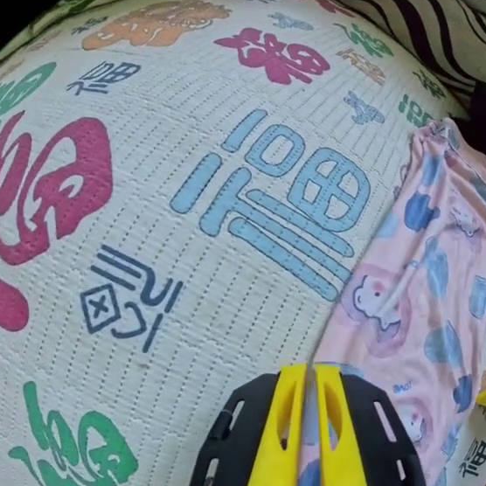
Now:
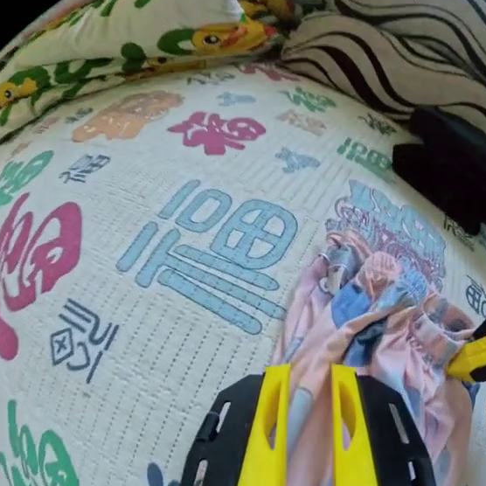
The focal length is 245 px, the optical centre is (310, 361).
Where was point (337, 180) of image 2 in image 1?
[400, 142]
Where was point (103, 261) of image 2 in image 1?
[149, 197]
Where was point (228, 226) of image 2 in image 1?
[304, 176]
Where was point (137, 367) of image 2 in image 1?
[210, 332]
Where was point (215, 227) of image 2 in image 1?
[290, 174]
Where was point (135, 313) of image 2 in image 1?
[202, 267]
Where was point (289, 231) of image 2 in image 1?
[363, 193]
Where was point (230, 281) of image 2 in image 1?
[310, 241]
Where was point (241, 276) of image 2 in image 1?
[321, 238]
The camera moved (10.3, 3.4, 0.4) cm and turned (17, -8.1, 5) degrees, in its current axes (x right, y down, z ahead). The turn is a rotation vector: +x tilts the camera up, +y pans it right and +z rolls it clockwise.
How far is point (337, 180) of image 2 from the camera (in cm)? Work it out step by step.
Same point in image 1: (400, 142)
Lens distortion: too large to triangulate
Depth ≈ 30.6 cm
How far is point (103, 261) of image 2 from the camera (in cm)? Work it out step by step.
Same point in image 1: (149, 197)
Lens distortion: too large to triangulate
Depth ≈ 18.9 cm
